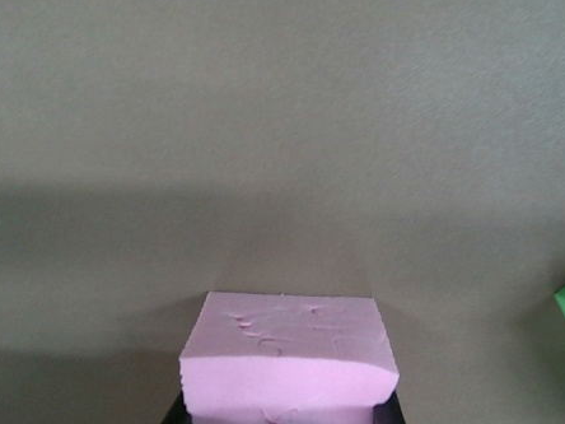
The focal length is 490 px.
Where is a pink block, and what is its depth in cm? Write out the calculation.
Pixel: (285, 373)
Endpoints: (188, 409), (370, 409)
Size in pixels = 370 - 188 = 182 px
Physical size ≈ 4.9 cm
Distance from the camera = focal length * physical size / size in pixels = 490 * 4.9 / 182 = 13.2 cm
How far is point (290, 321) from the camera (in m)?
0.157
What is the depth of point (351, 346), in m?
0.141
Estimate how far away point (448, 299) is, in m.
0.191
